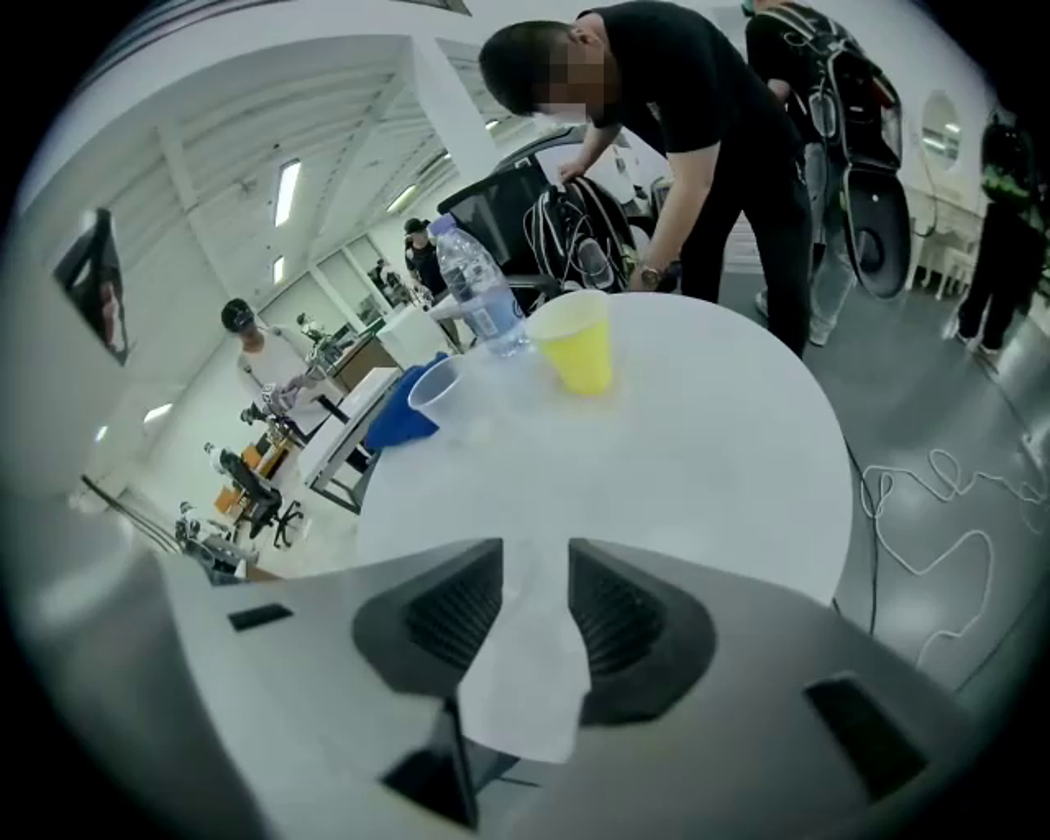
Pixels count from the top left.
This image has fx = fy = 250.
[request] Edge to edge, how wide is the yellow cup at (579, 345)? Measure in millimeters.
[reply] around 60 millimeters
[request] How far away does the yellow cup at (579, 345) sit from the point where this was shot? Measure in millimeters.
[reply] around 183 millimeters
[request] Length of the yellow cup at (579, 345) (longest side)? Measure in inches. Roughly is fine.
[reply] around 4 inches
